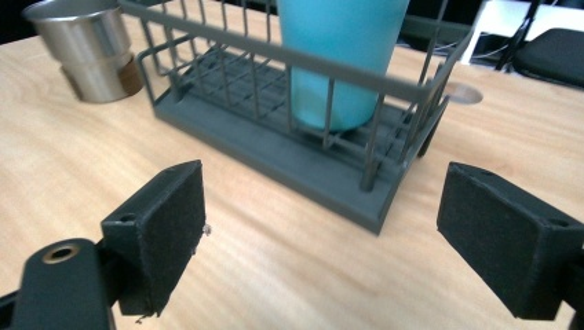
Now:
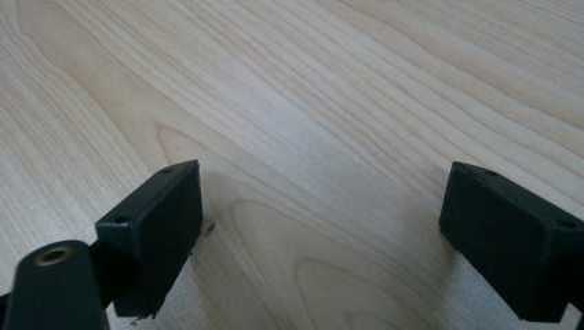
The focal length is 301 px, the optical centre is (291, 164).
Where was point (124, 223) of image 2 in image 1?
on the gripper
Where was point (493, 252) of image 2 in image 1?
on the gripper
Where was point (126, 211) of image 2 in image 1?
on the gripper
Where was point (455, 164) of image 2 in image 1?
on the gripper
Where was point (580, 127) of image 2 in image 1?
out of view
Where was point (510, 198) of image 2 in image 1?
on the gripper
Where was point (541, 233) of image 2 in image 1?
on the gripper
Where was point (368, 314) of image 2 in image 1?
out of view
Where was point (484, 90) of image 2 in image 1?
out of view
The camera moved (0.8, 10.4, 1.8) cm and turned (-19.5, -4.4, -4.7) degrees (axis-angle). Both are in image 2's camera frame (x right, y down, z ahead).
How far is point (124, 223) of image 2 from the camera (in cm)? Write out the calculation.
Same point in image 1: it moves with the camera, so can't triangulate
Depth: about 5.9 cm
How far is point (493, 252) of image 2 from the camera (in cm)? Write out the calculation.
Same point in image 1: it moves with the camera, so can't triangulate
Depth: about 7.0 cm
